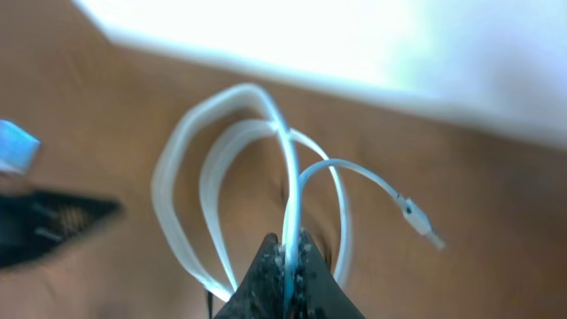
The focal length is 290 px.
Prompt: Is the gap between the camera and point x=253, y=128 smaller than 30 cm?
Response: no

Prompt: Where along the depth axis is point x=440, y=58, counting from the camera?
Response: 43 cm

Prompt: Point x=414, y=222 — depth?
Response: 45 cm

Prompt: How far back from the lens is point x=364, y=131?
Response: 52 cm

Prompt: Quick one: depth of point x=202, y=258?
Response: 50 cm

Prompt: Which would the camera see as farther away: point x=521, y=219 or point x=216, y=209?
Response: point x=216, y=209

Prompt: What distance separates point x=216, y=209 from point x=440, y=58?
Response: 44 cm

